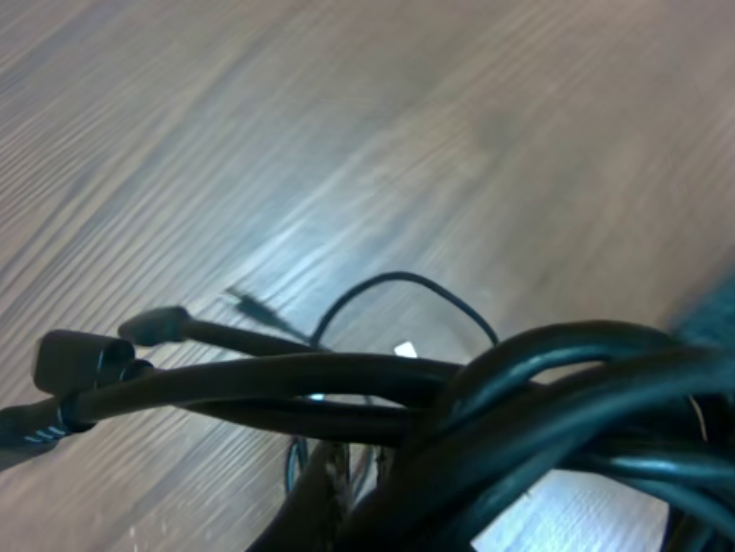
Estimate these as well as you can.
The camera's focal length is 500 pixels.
Camera distance of the point at 507,101 in inches?
Answer:
15.3 in
I need to know which is nearer the camera, the point at 80,479 or the point at 274,379.
Answer:
The point at 274,379
I'm wondering how far the point at 507,101 is from the point at 274,379. In inches, please.
Answer:
14.5 in
How far off is the point at 380,316 from whoever took this picture in inches?
Answer:
14.0 in
Report the depth value at the point at 487,287. In inches, please.
Answer:
14.4 in
How far off is the point at 395,141 from whoever took this picture in inches?
Answer:
14.7 in
